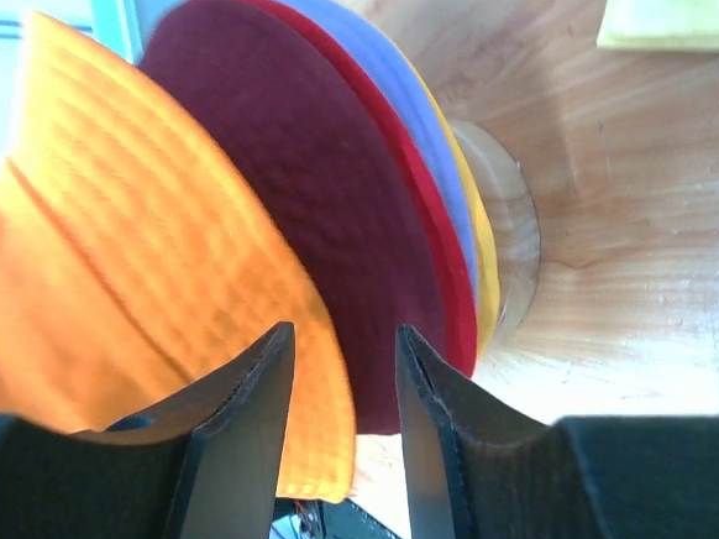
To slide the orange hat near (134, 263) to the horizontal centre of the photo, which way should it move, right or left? right
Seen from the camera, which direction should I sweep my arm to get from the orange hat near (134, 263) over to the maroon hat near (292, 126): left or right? right
